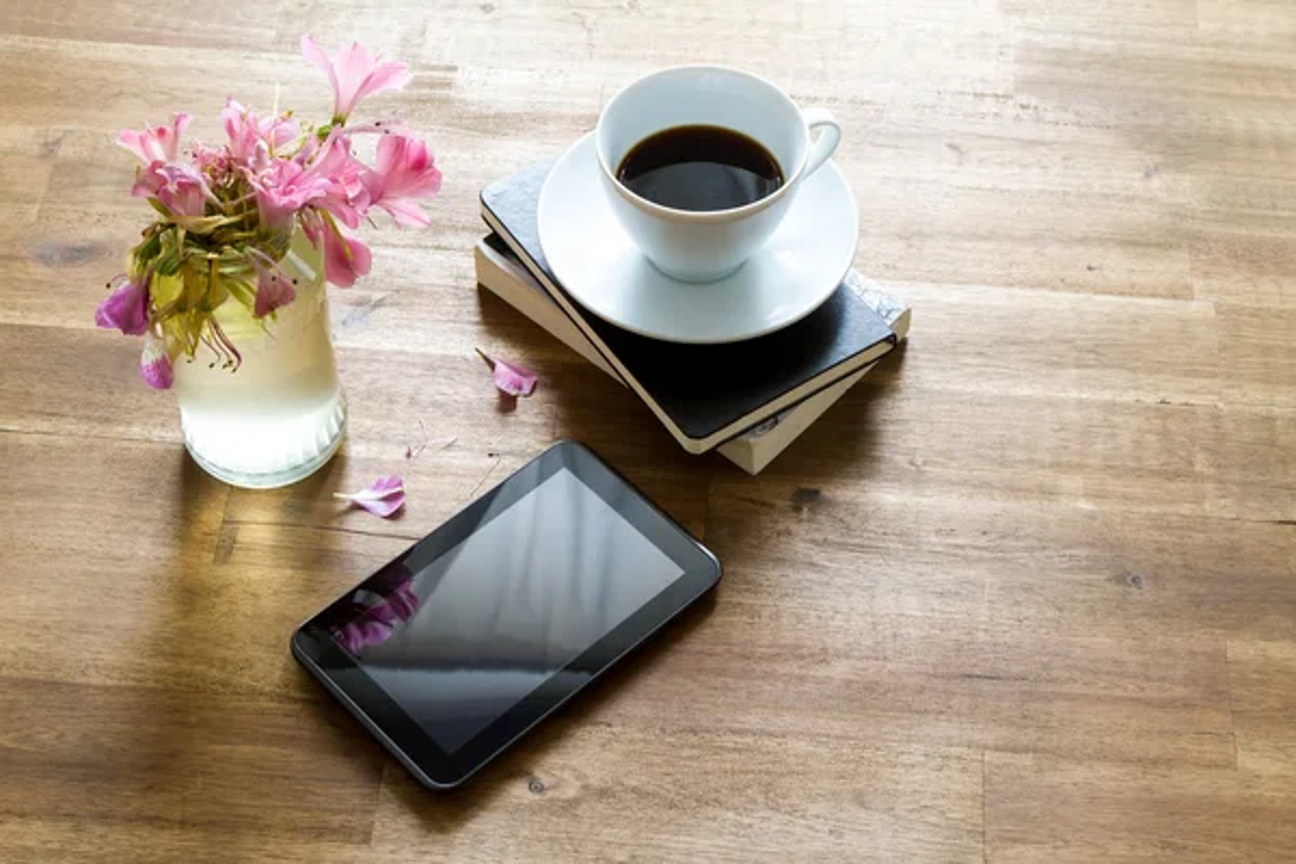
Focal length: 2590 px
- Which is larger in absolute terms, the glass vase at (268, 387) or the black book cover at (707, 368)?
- the black book cover
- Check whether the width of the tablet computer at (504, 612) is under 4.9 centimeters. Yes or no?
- no
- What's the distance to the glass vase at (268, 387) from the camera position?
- 125 centimeters
